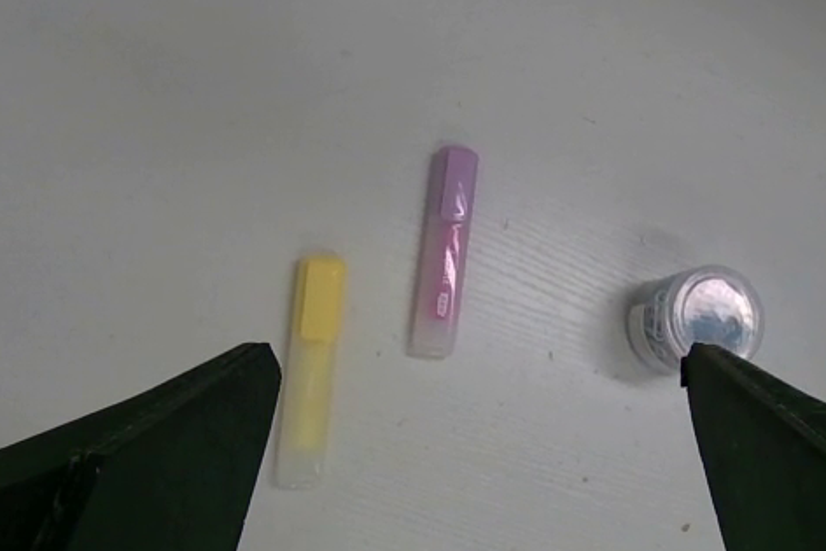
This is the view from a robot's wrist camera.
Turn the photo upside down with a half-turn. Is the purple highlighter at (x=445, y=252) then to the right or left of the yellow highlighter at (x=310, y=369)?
left
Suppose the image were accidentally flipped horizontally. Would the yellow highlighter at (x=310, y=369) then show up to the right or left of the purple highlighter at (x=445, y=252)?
right
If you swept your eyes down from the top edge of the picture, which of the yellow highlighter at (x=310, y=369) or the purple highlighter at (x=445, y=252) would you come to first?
the purple highlighter
